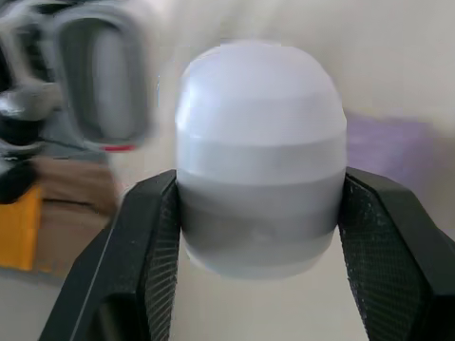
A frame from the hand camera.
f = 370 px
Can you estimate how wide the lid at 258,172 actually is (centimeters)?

4.0 centimeters

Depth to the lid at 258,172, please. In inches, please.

3.1 inches

